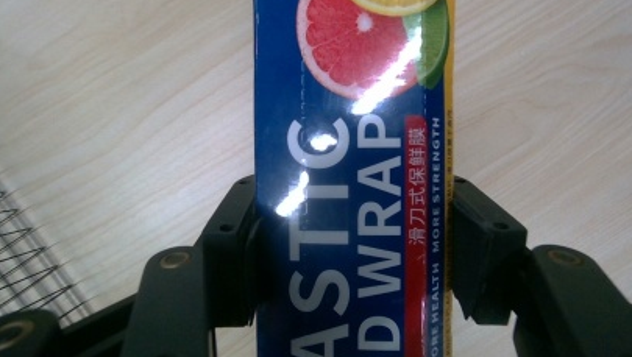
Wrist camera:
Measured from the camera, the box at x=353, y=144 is seventy-nine millimetres away.
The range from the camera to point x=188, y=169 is two hundred millimetres.
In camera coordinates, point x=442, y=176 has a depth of seventy-nine millimetres.
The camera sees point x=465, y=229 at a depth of seventy-eight millimetres.
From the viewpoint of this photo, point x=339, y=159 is eighty millimetres away.
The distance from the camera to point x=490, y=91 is two hundred seven millimetres.
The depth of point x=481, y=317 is seventy-five millimetres.
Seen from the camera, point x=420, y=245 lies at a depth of seventy-nine millimetres.
